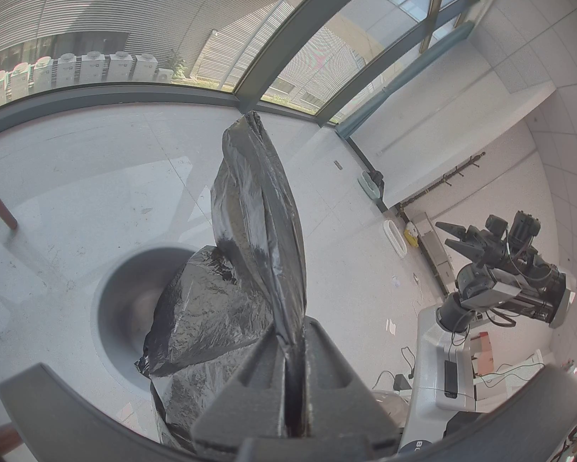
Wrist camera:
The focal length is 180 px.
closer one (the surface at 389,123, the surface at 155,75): the surface at 155,75
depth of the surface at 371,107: 2.24 m
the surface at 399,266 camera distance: 1.69 m
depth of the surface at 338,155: 2.07 m
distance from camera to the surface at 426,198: 2.71 m
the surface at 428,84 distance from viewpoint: 1.83 m
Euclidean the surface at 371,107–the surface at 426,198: 1.78 m
